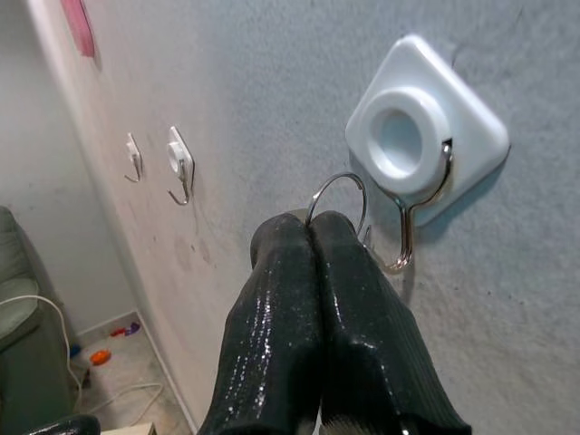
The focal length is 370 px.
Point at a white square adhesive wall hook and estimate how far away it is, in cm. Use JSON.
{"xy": [427, 136], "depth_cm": 9.1}
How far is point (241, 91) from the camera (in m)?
0.185
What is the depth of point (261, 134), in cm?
18.0
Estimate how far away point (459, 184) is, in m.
0.093
